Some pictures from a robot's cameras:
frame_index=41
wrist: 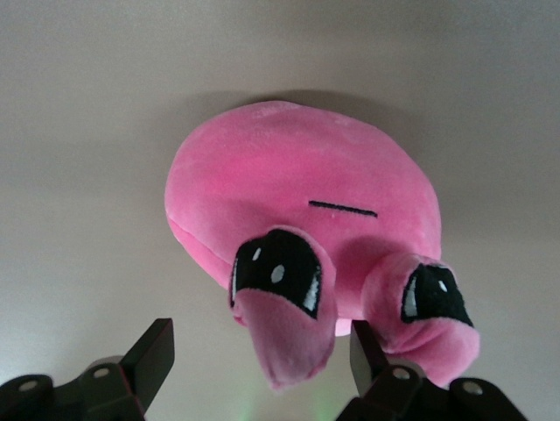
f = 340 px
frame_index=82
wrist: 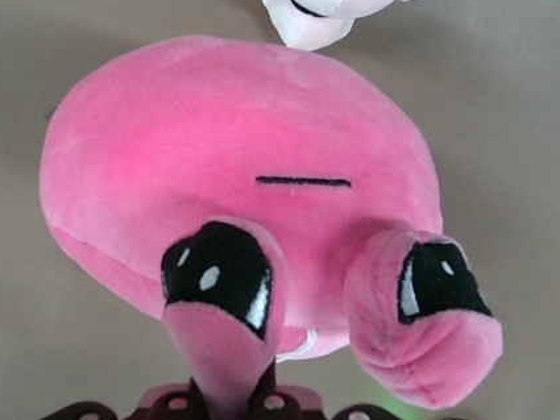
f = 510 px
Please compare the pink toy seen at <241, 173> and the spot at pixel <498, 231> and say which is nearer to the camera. pink toy seen at <241, 173>
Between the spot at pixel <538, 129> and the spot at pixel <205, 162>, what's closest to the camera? spot at pixel <205, 162>
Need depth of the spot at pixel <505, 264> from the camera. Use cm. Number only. 65.1
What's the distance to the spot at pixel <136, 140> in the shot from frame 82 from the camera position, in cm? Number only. 17.4
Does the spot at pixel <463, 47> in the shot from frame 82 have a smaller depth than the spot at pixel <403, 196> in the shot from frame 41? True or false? false
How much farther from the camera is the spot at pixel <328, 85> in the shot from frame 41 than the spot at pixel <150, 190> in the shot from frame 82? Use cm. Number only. 8.4
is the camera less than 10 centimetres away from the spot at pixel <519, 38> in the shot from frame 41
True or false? false
